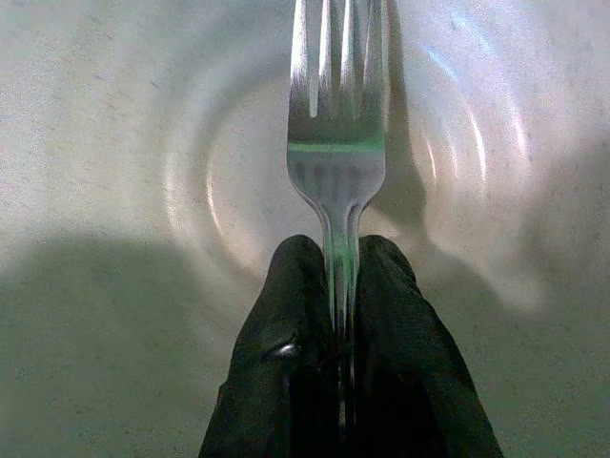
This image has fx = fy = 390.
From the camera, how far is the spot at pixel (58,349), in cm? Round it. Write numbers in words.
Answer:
eleven centimetres
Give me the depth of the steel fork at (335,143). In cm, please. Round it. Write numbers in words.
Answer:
ten centimetres
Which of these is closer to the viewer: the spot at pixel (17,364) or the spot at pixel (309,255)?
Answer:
the spot at pixel (309,255)
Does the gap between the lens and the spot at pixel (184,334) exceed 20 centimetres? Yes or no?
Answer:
no
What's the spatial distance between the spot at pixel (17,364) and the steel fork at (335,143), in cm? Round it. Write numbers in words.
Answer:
eleven centimetres
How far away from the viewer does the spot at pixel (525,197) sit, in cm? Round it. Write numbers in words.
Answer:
twelve centimetres
